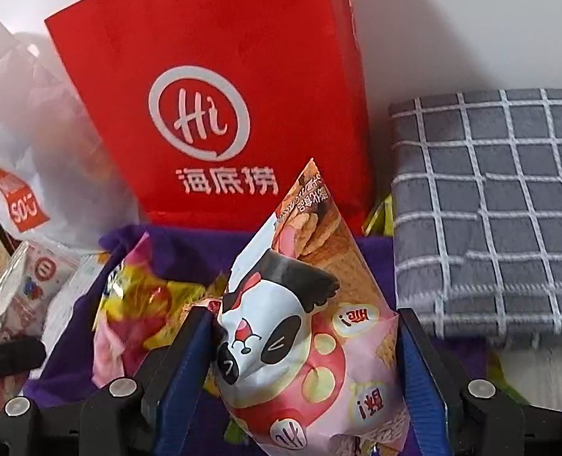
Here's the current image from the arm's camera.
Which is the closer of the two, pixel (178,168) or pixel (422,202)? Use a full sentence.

Of pixel (178,168) and pixel (422,202), the shallower in depth is pixel (422,202).

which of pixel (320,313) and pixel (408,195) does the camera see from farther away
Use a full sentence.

Comparing pixel (408,195) and pixel (320,313), the more distant object is pixel (408,195).

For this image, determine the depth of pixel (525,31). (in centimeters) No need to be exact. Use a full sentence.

The distance between the lens and pixel (525,31) is 26 cm.

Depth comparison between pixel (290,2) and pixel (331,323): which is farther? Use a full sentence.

Of pixel (290,2) and pixel (331,323), the more remote from the camera is pixel (290,2).

